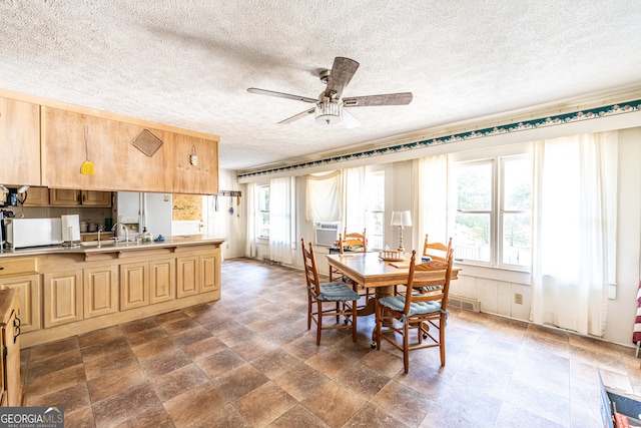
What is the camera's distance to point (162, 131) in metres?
3.48

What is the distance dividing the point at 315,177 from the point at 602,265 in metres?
4.32

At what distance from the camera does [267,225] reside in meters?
7.14

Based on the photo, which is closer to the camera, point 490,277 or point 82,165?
point 82,165

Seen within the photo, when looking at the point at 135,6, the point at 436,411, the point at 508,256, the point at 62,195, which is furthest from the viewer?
the point at 62,195

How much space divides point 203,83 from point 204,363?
2.49m

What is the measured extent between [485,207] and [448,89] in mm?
1804

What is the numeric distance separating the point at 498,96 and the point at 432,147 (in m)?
1.17

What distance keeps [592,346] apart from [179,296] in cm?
476

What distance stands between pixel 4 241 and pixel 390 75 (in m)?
4.44

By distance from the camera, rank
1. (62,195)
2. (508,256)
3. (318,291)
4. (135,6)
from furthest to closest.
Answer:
(62,195), (508,256), (318,291), (135,6)

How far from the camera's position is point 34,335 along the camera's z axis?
8.78ft

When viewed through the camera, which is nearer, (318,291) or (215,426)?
(215,426)

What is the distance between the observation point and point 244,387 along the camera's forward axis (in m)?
2.05

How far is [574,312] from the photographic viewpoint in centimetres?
288

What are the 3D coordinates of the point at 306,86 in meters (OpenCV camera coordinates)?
(-0.12, -1.16, 2.43)

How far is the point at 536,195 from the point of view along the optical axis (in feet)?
10.2

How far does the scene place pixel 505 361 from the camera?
239cm

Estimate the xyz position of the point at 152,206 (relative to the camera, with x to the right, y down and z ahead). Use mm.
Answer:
(-3017, -126, 4805)

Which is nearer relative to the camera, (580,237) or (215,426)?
(215,426)

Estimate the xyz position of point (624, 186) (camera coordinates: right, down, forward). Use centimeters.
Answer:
(301, -27, 264)

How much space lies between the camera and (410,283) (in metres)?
2.18

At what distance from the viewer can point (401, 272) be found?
245 cm
